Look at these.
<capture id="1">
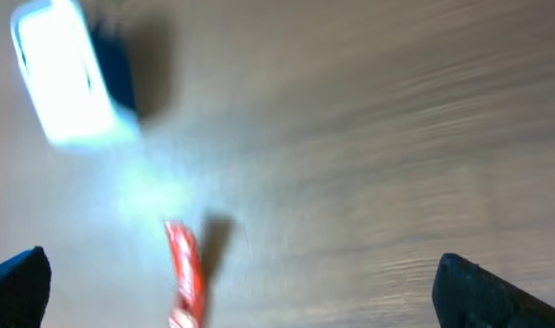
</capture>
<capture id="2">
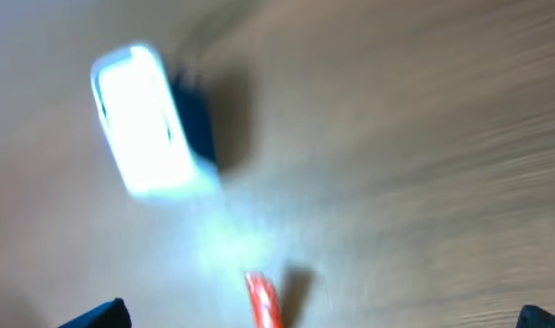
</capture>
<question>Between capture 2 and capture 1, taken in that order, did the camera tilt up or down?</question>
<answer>Down.</answer>
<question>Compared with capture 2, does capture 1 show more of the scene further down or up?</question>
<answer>Down.</answer>
